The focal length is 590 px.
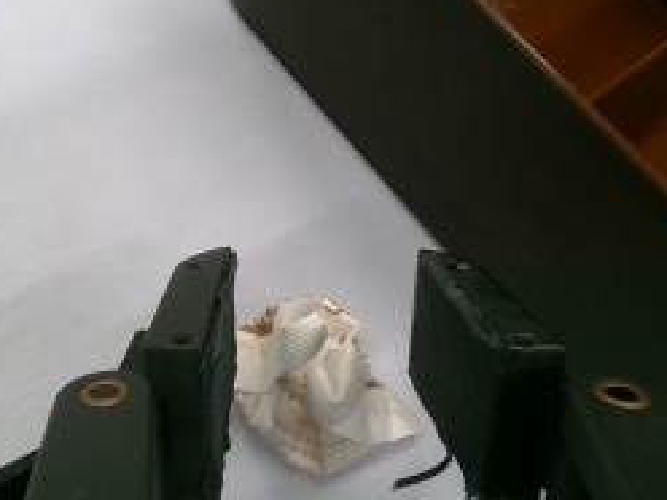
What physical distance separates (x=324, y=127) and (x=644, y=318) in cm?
9.0

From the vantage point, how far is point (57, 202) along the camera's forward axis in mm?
138

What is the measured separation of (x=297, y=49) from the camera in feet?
0.52

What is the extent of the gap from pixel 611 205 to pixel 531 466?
53mm

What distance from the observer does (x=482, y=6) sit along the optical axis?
0.350 feet

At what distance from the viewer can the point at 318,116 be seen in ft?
0.54

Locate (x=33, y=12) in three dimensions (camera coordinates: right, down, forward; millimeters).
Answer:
(-84, -66, 156)

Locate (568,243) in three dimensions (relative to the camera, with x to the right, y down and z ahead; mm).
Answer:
(46, -1, 120)

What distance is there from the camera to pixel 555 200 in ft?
0.38

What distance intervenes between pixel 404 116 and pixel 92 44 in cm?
8.9

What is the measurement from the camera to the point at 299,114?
163 mm

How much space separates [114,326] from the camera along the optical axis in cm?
13.0

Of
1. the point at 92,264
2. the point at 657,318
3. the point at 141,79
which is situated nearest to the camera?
the point at 657,318

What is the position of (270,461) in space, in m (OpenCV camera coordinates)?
(-0.014, 0.047, 0.127)

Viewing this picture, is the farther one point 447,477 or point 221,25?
point 221,25

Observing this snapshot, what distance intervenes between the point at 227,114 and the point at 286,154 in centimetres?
2.0

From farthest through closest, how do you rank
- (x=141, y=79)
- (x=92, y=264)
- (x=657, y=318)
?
(x=141, y=79)
(x=92, y=264)
(x=657, y=318)

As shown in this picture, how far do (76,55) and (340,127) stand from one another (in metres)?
0.07

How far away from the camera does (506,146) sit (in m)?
0.12

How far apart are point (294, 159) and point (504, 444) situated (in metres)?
0.10

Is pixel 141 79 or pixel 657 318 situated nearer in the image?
pixel 657 318

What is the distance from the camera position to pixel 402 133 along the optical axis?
0.14 metres

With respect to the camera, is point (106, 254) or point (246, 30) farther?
point (246, 30)
